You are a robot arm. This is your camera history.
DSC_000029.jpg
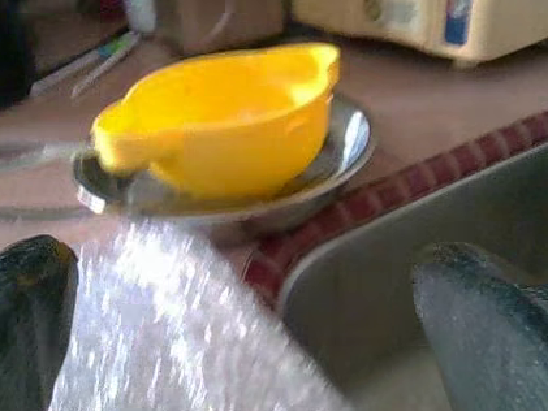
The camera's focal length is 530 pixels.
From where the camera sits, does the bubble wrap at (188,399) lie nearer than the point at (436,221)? yes
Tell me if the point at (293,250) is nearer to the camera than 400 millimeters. yes
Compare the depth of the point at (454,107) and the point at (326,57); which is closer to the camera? the point at (326,57)
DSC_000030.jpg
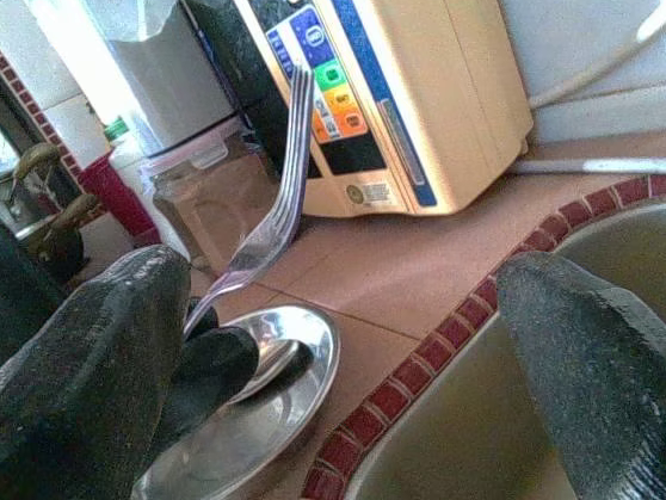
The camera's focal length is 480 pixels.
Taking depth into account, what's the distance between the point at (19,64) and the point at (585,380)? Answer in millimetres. about 928 millimeters
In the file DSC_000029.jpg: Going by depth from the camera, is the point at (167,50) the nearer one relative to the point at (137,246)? no
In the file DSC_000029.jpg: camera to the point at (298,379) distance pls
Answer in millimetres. about 158 millimeters
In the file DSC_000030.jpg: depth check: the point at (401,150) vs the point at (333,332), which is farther the point at (401,150)
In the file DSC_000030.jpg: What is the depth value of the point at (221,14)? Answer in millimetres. about 418 millimeters
